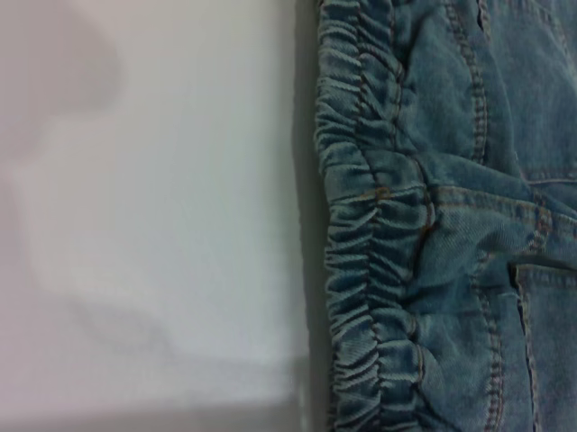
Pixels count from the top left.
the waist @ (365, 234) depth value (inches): 9
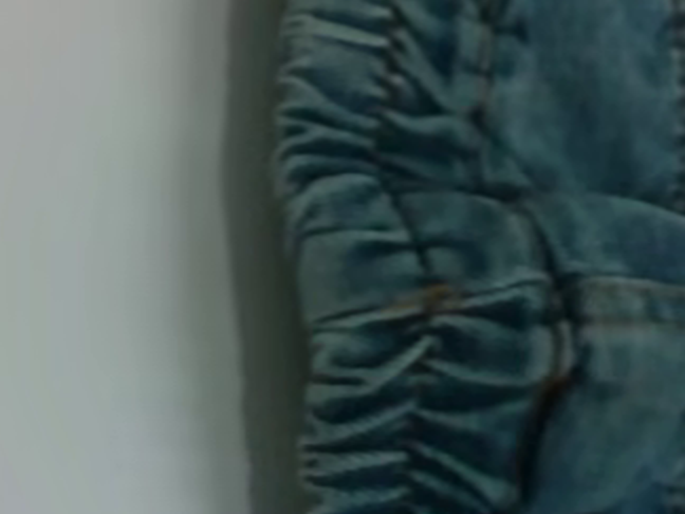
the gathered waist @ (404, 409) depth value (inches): 9
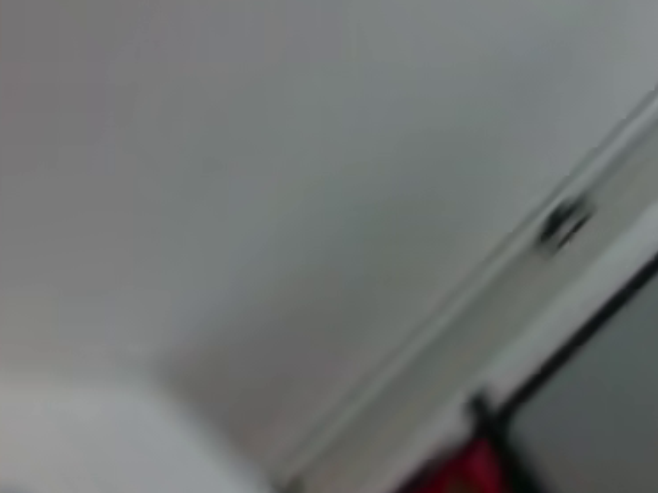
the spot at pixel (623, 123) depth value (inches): 53
